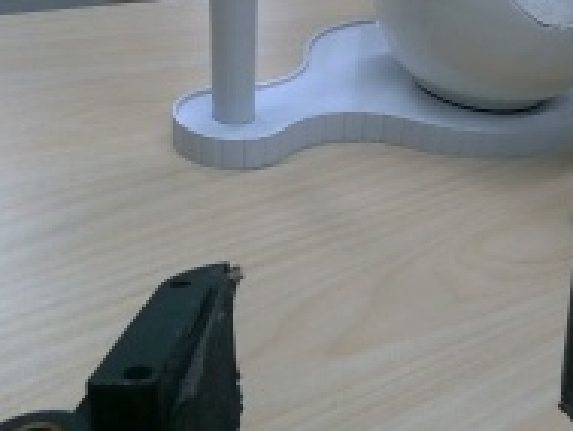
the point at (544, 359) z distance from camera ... 22 cm.
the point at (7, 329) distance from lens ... 22 cm.
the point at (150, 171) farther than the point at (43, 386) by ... 11 cm.
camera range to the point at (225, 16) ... 29 cm.
